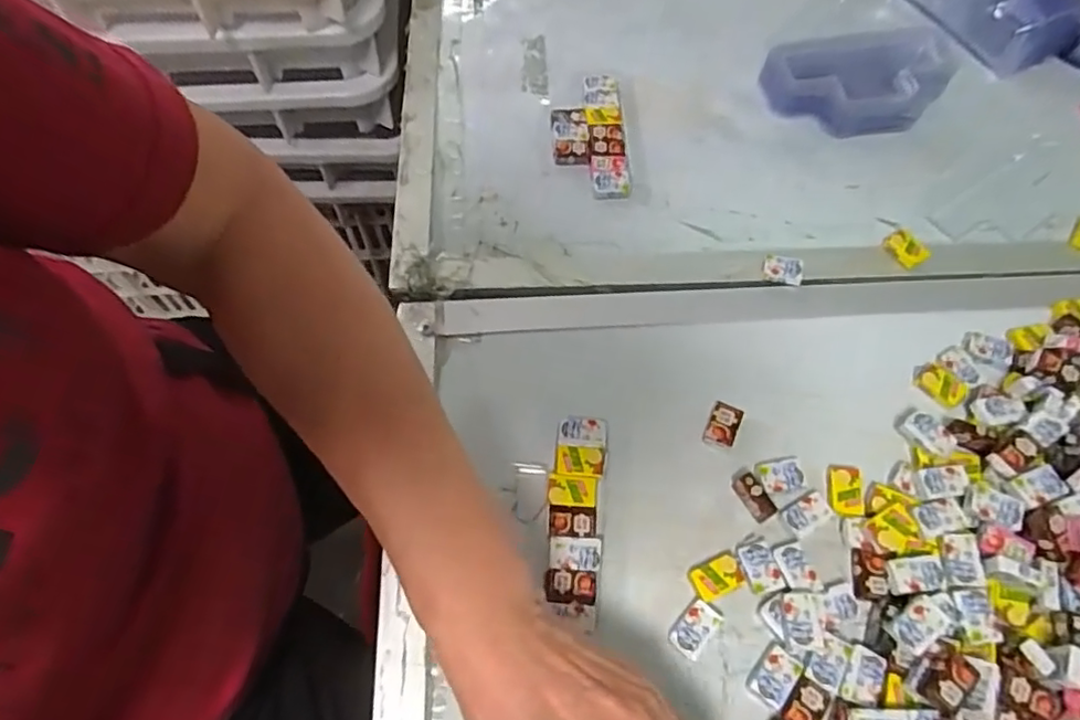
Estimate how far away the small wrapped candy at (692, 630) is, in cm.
32.2
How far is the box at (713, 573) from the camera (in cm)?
33.5
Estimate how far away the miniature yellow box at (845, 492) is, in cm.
35.7
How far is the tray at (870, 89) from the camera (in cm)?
49.6
